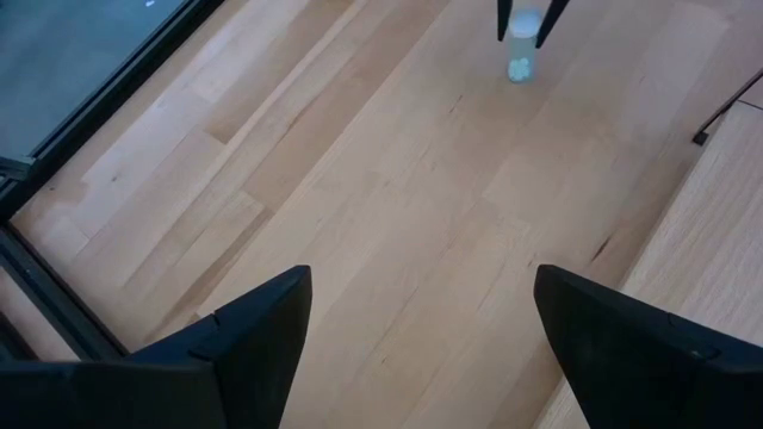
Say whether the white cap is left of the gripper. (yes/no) no
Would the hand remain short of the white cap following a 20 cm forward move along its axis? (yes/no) yes
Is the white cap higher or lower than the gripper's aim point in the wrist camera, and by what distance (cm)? 10.0 cm up
